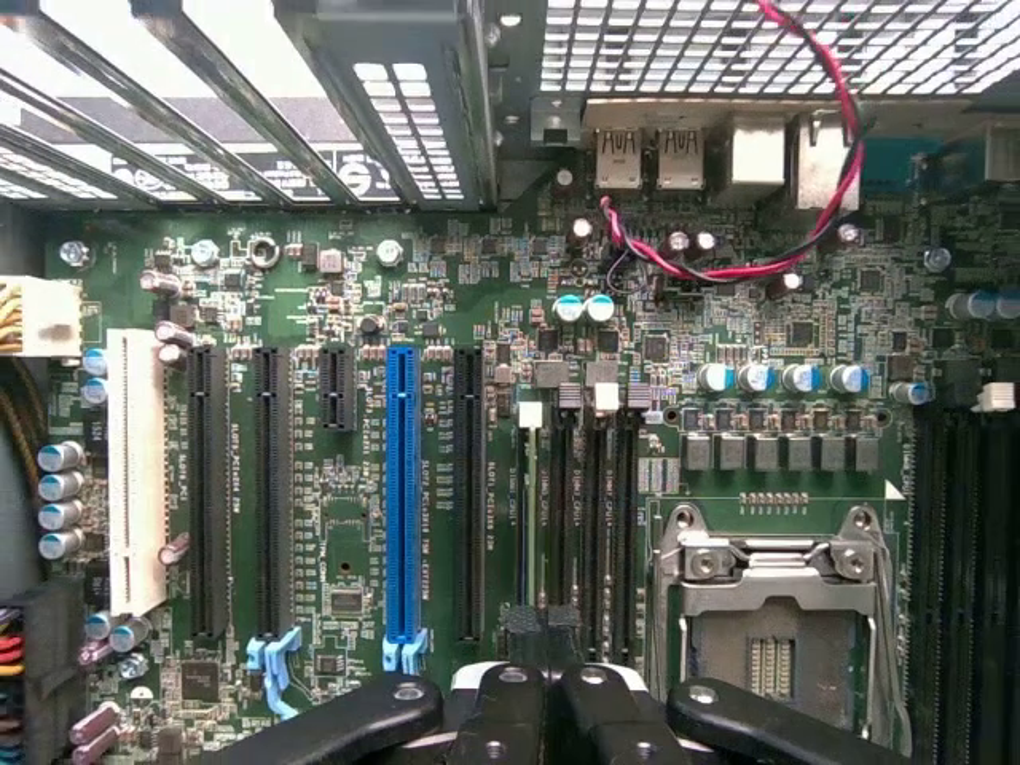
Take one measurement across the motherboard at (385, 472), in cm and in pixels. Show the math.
Real size ≈ 26.4 cm
Opposite edges: (82, 479), (913, 461)
Size in pixels = √((913 - 82)² + (479 - 461)²) = 831 px
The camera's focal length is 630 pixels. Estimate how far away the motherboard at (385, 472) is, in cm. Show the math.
Depth = focal length × real size / size in pixels = 630 × 26.4 / 831 = 20.0 cm
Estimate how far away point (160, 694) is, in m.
0.20
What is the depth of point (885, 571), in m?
0.20
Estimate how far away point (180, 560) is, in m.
0.20
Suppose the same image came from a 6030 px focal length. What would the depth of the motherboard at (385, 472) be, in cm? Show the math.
Depth = focal length × real size / size in pixels = 6030 × 26.4 / 831 = 191.6 cm
